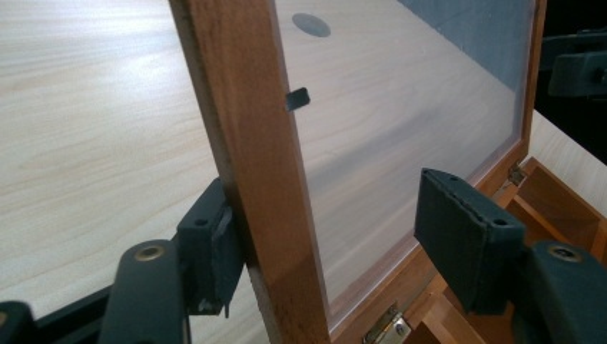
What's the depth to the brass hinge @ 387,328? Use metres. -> 0.117 metres
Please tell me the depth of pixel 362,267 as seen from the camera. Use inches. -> 4.6 inches
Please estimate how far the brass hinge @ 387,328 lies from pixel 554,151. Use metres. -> 0.414 metres
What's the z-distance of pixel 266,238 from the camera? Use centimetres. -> 7.3 centimetres
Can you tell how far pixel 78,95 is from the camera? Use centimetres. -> 20.7 centimetres
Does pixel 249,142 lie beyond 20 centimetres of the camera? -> no
